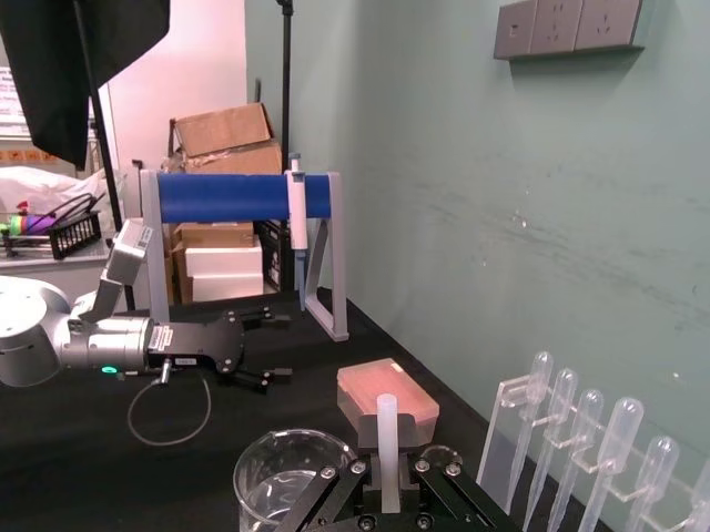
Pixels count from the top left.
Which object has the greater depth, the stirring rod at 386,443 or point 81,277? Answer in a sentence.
Of the stirring rod at 386,443 and point 81,277, the more remote from the camera is point 81,277.

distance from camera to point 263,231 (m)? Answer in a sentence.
Point 263,231 sits 2.002m from the camera.

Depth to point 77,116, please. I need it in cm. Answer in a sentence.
The range from the camera to point 77,116 is 109.1cm.

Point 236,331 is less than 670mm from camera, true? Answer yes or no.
Yes.

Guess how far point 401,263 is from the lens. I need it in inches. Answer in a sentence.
The z-distance from the camera to point 401,263 is 48.9in.

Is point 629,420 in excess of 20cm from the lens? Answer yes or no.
Yes.

